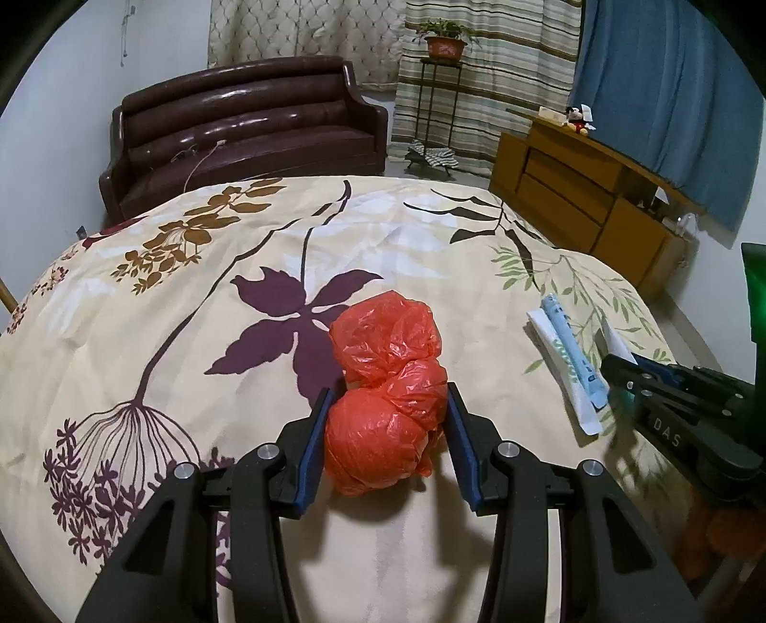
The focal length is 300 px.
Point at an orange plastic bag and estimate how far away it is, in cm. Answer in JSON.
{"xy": [381, 431], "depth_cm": 8.9}
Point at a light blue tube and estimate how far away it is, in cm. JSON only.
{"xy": [591, 381], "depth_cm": 15.3}
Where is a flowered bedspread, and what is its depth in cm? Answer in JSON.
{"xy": [174, 338], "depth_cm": 15.5}
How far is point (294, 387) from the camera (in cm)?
14.4
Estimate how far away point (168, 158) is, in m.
1.280
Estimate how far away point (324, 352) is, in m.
0.161
